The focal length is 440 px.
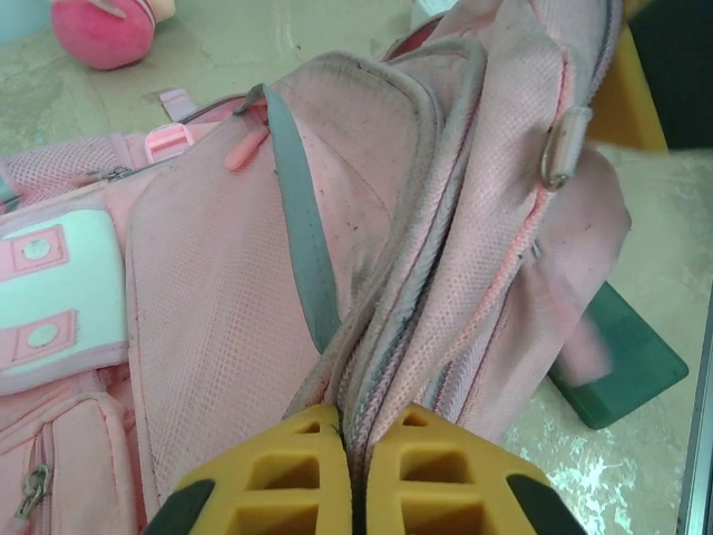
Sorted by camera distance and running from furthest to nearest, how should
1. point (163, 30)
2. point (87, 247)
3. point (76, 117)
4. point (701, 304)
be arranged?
1. point (163, 30)
2. point (76, 117)
3. point (701, 304)
4. point (87, 247)

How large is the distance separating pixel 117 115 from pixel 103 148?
4.37 inches

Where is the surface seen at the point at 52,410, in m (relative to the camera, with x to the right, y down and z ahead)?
(-0.149, 0.073, 0.214)

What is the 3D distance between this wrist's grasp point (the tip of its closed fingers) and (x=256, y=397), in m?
0.080

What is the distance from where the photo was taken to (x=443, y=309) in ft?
0.245

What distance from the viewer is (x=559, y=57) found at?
0.080m

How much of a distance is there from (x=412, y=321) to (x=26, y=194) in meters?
0.326

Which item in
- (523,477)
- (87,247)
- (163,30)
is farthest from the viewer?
(163,30)

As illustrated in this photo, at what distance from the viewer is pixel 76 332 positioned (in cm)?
23.3

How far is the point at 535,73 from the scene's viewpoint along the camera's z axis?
0.080m

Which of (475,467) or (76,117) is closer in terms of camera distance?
(475,467)

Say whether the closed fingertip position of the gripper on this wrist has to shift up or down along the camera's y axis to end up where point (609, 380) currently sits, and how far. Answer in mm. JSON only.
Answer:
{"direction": "down", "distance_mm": 37}

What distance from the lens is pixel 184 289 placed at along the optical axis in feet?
0.715

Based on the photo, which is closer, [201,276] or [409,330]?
[409,330]

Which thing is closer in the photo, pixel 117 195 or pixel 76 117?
pixel 117 195

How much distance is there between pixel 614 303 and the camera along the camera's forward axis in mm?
291

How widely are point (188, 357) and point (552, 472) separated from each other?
0.215 meters

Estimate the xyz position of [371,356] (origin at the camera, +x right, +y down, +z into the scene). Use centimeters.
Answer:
(0.3, 1.6, 7.6)

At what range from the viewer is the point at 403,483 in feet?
0.201

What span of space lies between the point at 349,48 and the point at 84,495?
0.477 meters

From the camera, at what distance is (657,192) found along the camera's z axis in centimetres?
39.4

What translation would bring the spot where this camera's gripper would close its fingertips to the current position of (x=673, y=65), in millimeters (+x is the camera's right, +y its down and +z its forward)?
(76, -82, 9)

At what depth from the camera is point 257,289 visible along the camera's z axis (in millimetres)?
187

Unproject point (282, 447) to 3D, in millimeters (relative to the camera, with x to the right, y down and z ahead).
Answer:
(-12, 31, 72)

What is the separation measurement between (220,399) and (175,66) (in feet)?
1.343

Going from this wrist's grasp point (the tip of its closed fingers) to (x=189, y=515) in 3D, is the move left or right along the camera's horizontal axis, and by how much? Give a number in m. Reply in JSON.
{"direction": "left", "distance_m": 0.022}

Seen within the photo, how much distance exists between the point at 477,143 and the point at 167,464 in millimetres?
168
